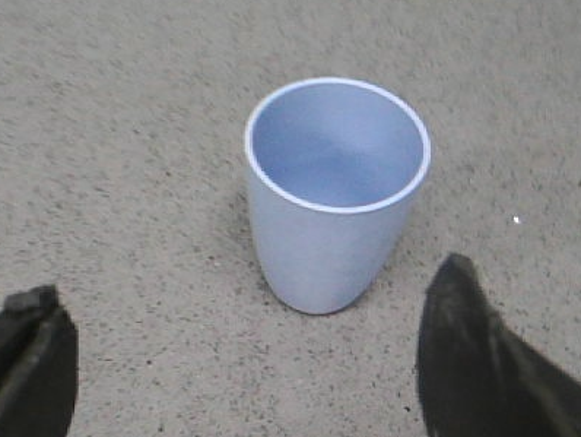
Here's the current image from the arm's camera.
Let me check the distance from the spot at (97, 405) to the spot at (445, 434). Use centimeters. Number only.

26.3

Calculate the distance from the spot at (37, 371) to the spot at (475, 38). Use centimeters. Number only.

47.5

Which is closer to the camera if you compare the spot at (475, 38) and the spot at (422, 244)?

spot at (422, 244)

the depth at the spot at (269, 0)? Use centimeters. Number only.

53.1

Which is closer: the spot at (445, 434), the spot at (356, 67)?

spot at (445, 434)

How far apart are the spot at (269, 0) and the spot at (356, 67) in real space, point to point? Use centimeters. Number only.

9.5

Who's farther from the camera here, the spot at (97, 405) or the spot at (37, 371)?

spot at (97, 405)

